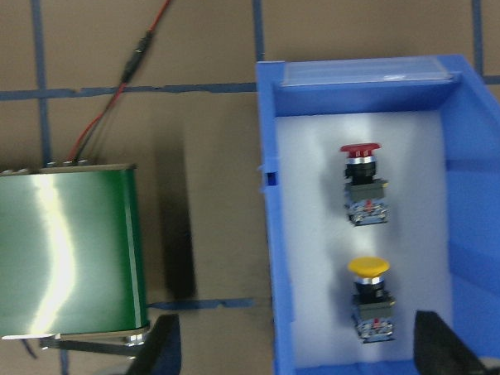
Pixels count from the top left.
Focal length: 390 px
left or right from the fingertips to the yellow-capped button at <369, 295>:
Right
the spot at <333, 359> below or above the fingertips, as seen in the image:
Below
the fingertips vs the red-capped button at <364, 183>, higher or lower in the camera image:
Lower
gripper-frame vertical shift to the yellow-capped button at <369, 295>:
Down by 8.0cm
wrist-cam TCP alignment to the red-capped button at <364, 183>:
Right by 8.4cm, up by 3.3cm
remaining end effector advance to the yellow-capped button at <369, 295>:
21.7cm
